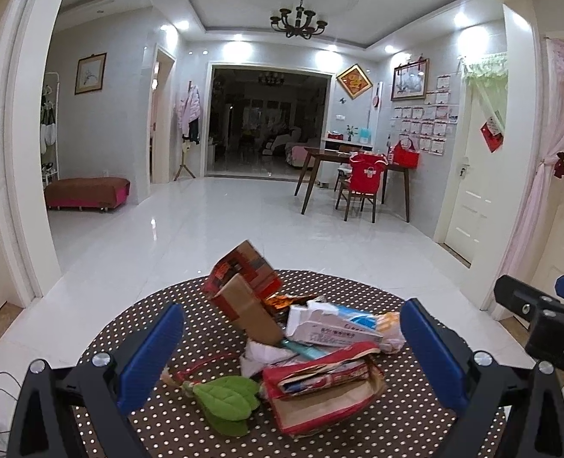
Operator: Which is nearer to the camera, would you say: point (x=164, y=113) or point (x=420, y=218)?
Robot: point (x=420, y=218)
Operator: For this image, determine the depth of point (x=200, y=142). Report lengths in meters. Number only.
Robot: 4.18
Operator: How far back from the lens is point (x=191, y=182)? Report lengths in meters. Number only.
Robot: 4.00
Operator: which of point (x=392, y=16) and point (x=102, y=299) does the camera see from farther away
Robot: point (x=392, y=16)
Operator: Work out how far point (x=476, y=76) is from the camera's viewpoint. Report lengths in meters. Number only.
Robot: 1.69
